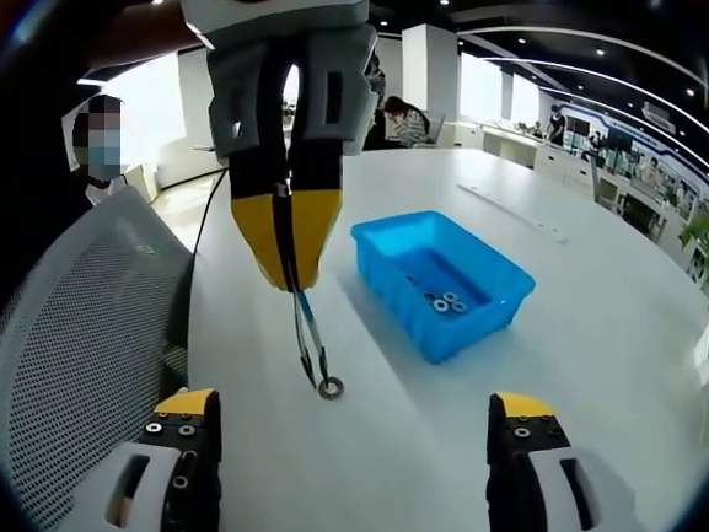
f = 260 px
the blue container located at [444, 279] / the tabletop located at [380, 496] distance: 230 mm.
nearer of the washer located at [332, 387] and the blue container located at [444, 279]: The washer.
camera distance difference the point at [473, 440] vs the point at [295, 216]: 31 mm.
